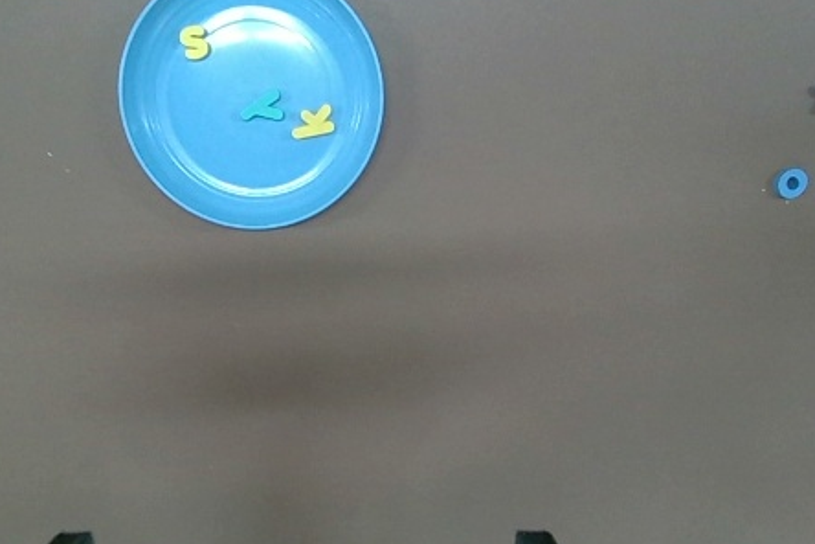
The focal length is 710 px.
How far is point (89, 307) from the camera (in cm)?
59.5
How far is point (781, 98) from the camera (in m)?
0.575
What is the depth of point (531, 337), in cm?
62.1
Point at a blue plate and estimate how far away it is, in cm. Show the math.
Pixel: (250, 81)
Edges: (120, 94), (382, 94)
Size in pixels = 382 − 120 = 262 px
Real size ≈ 19.6 cm
Distance = focal length × real size ÷ size in pixels = 710 × 19.6 ÷ 262 = 53.1 cm
